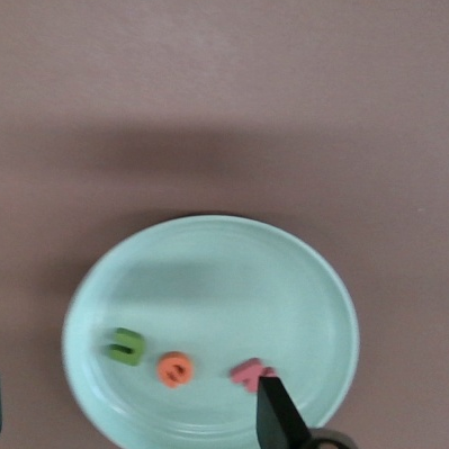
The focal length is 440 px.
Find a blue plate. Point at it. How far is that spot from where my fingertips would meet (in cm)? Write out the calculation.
Where the fingertips would meet: at (132, 384), depth ≈ 16.4 cm
Blue plate: at (224, 290), depth ≈ 30.5 cm
Forward = object depth - fingertip depth = 30.5 - 16.4 = 14.1 cm
Right of the fingertips ≈ 5.5 cm
Down from the fingertips ≈ -1.4 cm
Total distance = √(forward² + right² + down²) = √(14.1² + 5.5² + (-1.4)²) = 15.2 cm
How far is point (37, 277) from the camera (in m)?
0.312
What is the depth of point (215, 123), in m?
0.278
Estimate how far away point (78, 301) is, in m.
0.287
